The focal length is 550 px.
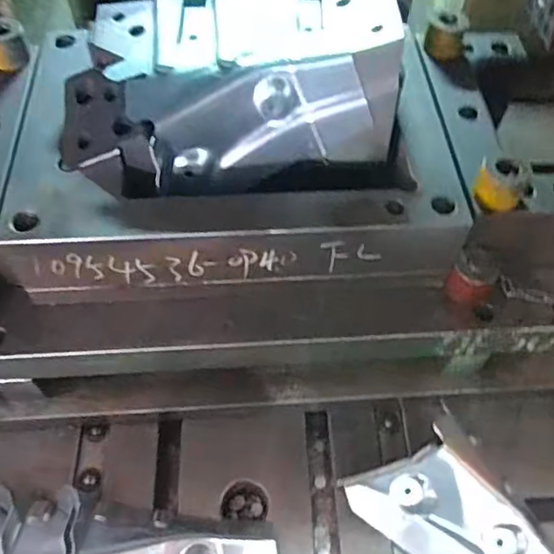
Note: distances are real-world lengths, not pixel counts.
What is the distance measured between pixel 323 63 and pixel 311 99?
29mm

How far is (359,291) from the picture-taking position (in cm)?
49.2

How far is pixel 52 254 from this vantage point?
1.453 ft

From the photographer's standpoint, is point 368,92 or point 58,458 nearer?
point 368,92

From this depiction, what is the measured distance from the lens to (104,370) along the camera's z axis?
0.507 meters

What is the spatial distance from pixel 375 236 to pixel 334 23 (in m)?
0.183

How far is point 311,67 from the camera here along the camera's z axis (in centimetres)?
45.6

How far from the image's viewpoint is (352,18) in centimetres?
46.8

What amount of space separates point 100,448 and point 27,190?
0.259 m

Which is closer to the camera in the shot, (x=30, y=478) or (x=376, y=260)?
(x=376, y=260)

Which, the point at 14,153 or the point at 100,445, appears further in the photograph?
the point at 100,445

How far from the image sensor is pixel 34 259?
447 millimetres

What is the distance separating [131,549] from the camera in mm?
448

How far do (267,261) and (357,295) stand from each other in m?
0.092

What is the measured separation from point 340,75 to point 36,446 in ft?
1.461

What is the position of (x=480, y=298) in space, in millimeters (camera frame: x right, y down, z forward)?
(182, 20, 490)

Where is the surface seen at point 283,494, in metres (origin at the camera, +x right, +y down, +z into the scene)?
(0.006, 0.210, 0.520)

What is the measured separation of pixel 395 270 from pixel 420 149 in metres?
0.111

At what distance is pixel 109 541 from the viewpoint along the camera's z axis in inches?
17.61

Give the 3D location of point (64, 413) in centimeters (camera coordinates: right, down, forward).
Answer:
(-20.5, 13.2, 52.7)

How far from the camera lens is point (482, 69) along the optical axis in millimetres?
580
